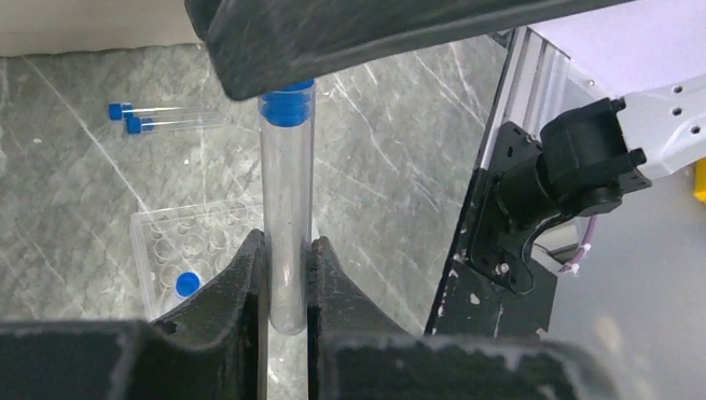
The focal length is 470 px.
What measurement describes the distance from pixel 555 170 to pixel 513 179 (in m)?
0.063

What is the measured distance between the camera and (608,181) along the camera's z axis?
0.390 meters

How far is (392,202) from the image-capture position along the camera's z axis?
1.487ft

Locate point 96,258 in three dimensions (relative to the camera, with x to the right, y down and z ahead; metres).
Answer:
(-0.181, 0.041, 0.314)

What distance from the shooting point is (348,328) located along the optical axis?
7.8 centimetres

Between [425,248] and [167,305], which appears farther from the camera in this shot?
[425,248]

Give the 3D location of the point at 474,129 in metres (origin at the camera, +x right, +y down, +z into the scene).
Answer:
(0.138, -0.080, 0.543)

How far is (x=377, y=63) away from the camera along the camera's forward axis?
51.2 centimetres

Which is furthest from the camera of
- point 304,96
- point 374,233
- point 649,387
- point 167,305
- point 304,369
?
point 649,387

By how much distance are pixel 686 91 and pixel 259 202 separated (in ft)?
1.085

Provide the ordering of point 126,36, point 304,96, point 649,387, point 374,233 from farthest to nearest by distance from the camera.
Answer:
point 649,387, point 374,233, point 126,36, point 304,96

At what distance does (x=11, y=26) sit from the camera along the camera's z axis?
29.4 centimetres

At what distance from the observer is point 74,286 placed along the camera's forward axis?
302 millimetres

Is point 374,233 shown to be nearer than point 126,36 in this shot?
No

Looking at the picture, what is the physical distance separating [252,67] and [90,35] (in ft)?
1.112

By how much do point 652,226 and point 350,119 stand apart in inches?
17.11

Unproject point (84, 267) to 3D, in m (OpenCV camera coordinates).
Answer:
(-0.187, 0.047, 0.309)

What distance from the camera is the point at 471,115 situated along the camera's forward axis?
551mm

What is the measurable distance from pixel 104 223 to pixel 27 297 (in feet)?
0.221

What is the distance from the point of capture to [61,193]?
318 mm

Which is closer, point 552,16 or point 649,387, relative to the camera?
point 552,16

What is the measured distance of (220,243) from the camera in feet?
1.181

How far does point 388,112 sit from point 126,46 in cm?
25.9
